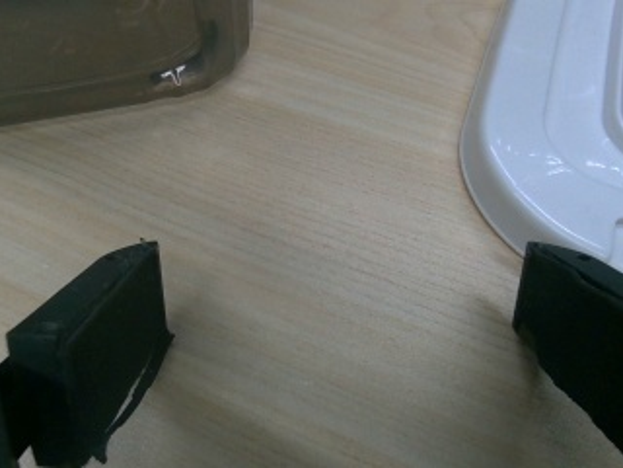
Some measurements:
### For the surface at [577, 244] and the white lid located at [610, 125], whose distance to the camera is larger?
The white lid located at [610, 125], it's more distant.

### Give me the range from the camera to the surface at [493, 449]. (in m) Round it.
0.09 metres, roughly.

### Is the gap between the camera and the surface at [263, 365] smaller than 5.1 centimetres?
no

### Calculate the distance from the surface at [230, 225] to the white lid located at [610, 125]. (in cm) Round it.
The distance is about 11 centimetres.

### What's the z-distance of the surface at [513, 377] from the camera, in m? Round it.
It's 0.10 metres away.

